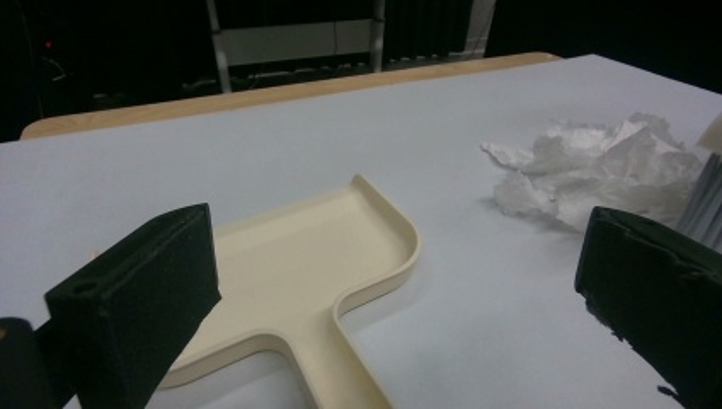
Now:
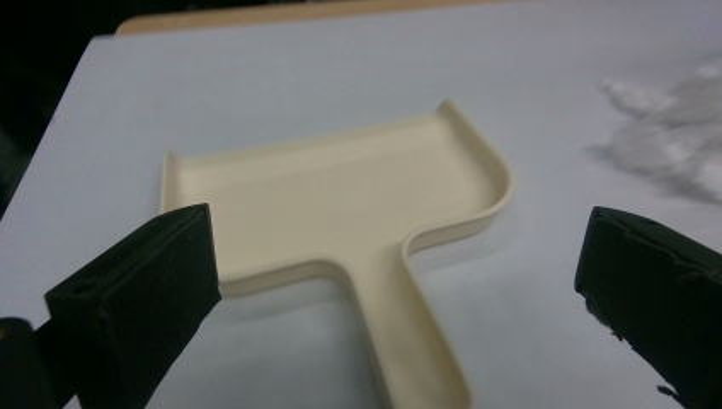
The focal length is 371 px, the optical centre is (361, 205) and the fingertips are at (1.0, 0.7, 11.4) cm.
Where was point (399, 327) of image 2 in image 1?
[340, 387]
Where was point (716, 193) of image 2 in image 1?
[574, 225]
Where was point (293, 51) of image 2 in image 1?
[213, 142]
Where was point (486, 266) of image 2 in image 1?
[408, 316]
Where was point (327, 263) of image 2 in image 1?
[268, 335]
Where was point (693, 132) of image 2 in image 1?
[549, 180]
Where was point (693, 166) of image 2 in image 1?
[555, 206]
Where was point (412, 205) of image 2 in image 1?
[338, 270]
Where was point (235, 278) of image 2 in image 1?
[179, 366]
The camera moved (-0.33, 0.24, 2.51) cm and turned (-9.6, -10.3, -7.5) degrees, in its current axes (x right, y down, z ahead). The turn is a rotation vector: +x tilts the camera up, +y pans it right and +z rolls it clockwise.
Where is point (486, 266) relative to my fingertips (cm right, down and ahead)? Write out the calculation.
In image 1: (408, 316)
Lens distortion: small
Corrected for the turn = (408, 316) rotated by (9.6, 10.3, 7.5) degrees = (464, 263)
Disparity in x = 464 - 486 = -22 px
Pixels from centre = 464 - 361 = 103 px
Depth = (focal length * move right - pixels from centre * move ahead) / disparity = (371 * (-0.33) - 103 * 2.51) / (-22) = (-122.43 - 258.53) / (-22) = -380.96 / (-22) = 17.3 cm
Right of the camera = (x - centre x) * depth / focal length = (486 - 361) * 17.3 / 371 = 5.8 cm
Down from the camera = (y - centre y) * depth / focal length = (266 - 205) * 17.3 / 371 = 2.8 cm
From the fingertips = (right, down, depth) - fingertips = (5.8, 2.8, 17.3) - (1.0, 0.7, 11.4) = (4.8, 2.1, 5.9) cm
Between the fingers? no
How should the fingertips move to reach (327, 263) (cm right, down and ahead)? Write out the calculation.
In image 1: (268, 335)
Lens distortion: small
Corrected for the turn = (268, 335) rotated by (9.6, 10.3, 7.5) degrees = (328, 258)
Disparity in y = 258 - 263 = -5 px, too small to triangulate
Estimated depth ≈ 16.1 cm
Right of the camera = (x - centre x) * depth / focal length = (327 - 361) * 16.1 / 371 = -1.5 cm
Down from the camera = (y - centre y) * depth / focal length = (263 - 205) * 16.1 / 371 = 2.5 cm
From the fingertips = (right, down, depth) - fingertips = (-1.5, 2.5, 16.1) - (1.0, 0.7, 11.4) = (-2.5, 1.8, 4.7) cm
Between the fingers? no
